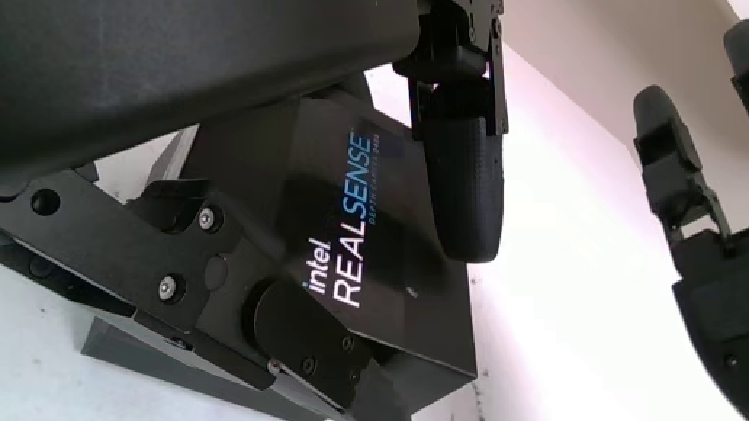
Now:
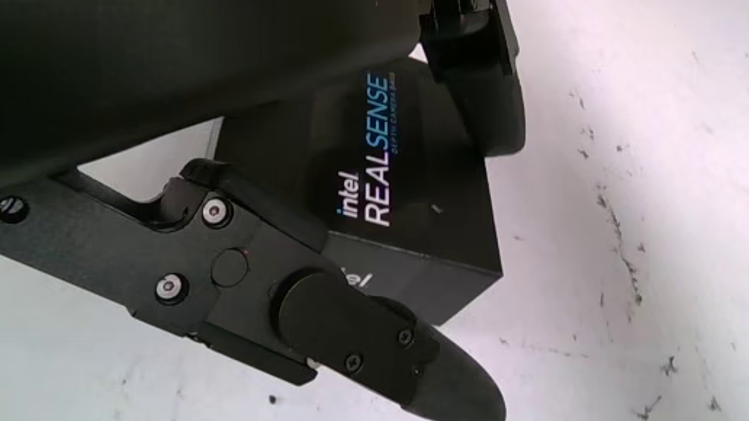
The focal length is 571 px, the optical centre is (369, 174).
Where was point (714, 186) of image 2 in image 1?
[540, 324]
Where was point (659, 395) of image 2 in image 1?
out of view
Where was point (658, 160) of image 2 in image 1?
[500, 296]
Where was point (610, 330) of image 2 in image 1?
out of view
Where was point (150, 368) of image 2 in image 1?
out of view
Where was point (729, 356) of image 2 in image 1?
out of view
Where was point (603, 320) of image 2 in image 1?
out of view
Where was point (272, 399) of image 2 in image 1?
out of view
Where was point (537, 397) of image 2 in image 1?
out of view
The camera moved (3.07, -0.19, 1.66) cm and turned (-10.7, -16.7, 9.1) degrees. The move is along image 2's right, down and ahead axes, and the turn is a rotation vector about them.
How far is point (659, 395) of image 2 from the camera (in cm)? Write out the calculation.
In image 1: out of view, so can't triangulate
Depth by eye ≈ 22.6 cm
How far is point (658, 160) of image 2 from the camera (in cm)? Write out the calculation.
In image 1: (500, 296)
Lens distortion: small
With the camera's turn undone = (500, 296) rotated by (10.7, 16.7, -9.1) degrees = (700, 157)
Shift in x = 700 - 658 = 42 px
Pixels from centre = 700 - 369 = 331 px
Depth = (focal length × move right - pixels from centre × move ahead) / shift = (571 × 3.07 - 331 × 1.66) / 42 = (1752.97 - 549.46) / 42 = 1203.51 / 42 = 28.7 cm
